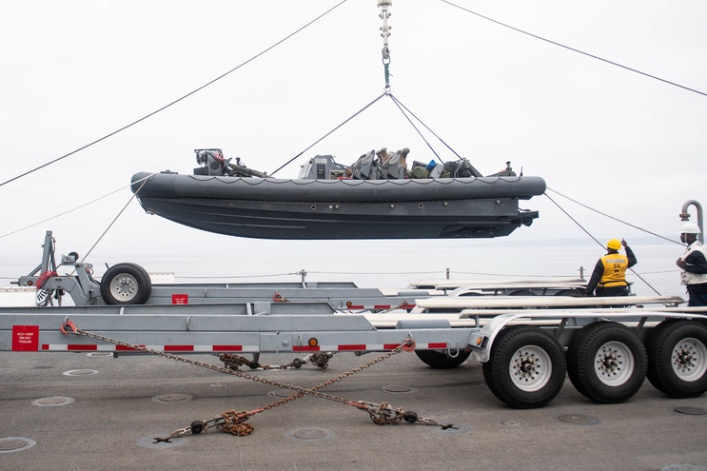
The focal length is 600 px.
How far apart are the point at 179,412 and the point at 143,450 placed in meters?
1.05

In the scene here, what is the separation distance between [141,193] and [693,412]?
8052 millimetres

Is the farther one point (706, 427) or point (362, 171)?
point (362, 171)

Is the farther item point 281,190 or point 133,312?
point 281,190

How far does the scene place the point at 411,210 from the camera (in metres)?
10.2

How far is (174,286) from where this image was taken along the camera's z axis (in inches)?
370

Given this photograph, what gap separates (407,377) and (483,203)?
431 centimetres

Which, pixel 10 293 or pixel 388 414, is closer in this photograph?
pixel 388 414

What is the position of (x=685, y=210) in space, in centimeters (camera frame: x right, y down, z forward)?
(522, -40, 974)

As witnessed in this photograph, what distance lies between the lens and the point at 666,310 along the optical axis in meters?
6.22

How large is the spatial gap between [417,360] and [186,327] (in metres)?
3.65

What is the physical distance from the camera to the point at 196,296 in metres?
9.07

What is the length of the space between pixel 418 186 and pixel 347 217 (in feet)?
4.25

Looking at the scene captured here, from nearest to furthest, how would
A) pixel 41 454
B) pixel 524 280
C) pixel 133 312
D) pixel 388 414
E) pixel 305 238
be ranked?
pixel 41 454 → pixel 388 414 → pixel 133 312 → pixel 524 280 → pixel 305 238

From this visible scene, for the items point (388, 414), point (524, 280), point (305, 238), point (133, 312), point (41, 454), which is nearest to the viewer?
point (41, 454)

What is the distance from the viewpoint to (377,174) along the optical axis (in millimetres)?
10469

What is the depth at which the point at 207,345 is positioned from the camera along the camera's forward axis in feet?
17.5

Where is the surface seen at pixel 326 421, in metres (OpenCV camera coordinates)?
(-0.23, 1.58, 5.14)

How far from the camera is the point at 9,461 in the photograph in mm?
4010

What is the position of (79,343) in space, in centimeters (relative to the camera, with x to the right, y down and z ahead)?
(-246, 96, 524)

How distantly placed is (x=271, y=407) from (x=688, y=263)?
6.16 metres

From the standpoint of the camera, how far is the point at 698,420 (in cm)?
535

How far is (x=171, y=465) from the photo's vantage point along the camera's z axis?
4.00m
